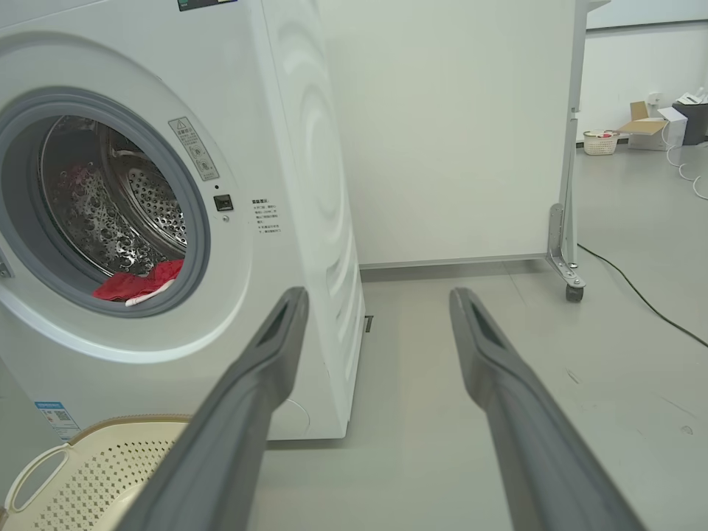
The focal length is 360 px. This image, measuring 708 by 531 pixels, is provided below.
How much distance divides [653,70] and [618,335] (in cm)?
257.7

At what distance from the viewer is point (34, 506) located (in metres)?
0.449

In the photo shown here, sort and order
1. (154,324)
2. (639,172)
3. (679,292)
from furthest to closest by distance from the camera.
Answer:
(639,172)
(679,292)
(154,324)

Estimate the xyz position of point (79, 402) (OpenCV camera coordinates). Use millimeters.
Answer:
(-482, 239, 610)

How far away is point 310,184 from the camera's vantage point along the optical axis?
0.523m

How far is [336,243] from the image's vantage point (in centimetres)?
66.6

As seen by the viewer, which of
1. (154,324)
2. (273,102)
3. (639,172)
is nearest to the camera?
(273,102)

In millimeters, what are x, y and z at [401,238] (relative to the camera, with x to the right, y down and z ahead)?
(135, -79, 1039)

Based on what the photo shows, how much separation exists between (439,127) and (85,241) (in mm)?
775

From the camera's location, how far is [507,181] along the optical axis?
0.939 m

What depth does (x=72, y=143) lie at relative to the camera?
57.8cm

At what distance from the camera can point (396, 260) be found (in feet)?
3.514

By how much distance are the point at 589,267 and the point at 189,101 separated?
1132 millimetres

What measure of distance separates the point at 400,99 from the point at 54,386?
913 mm

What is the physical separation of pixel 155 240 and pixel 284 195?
0.377m

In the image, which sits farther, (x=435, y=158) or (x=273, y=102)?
(x=435, y=158)

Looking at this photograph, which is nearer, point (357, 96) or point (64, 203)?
point (64, 203)

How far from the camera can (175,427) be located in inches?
21.75

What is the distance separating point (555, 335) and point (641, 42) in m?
2.629

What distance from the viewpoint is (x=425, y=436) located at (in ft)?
1.995

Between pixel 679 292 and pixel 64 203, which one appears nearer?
pixel 64 203

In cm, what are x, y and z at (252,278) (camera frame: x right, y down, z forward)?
(-13.5, 1.7, 48.0)

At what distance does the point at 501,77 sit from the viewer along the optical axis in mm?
832
